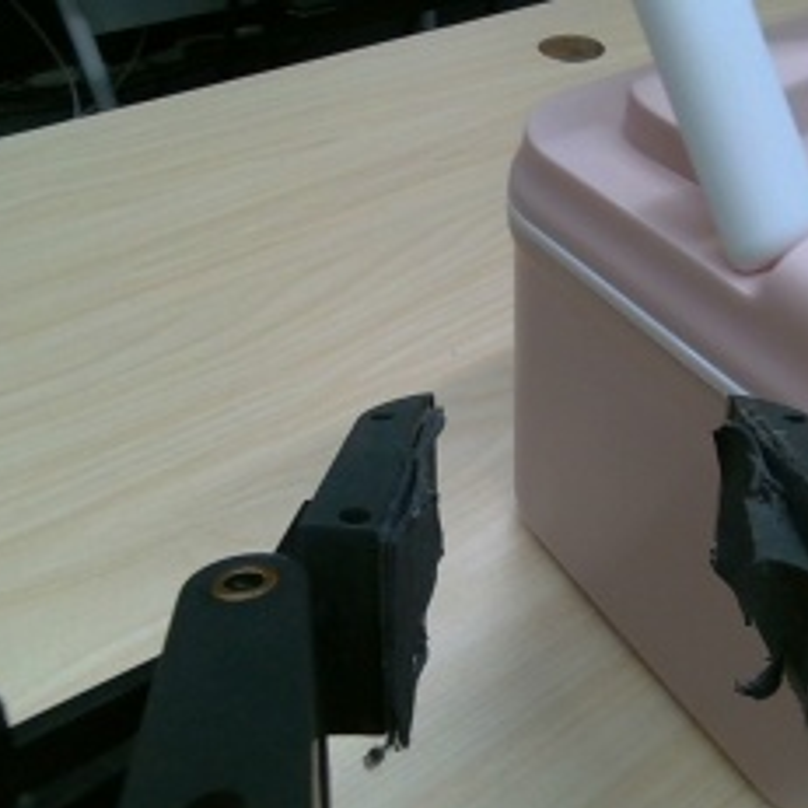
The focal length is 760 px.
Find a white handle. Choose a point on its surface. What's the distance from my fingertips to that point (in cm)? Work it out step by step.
Where the fingertips would meet: pixel (582, 470), depth ≈ 11.4 cm
White handle: pixel (729, 120), depth ≈ 12.4 cm
Ahead = object depth - fingertip depth = 12.4 - 11.4 = 1.0 cm
Right of the fingertips ≈ 2.5 cm
Down from the fingertips ≈ -5.7 cm
Total distance = √(ahead² + right² + down²) = √(1.0² + 2.5² + (-5.7)²) = 6.3 cm
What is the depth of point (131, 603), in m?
0.25
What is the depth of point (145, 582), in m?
0.26
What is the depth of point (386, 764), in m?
0.22
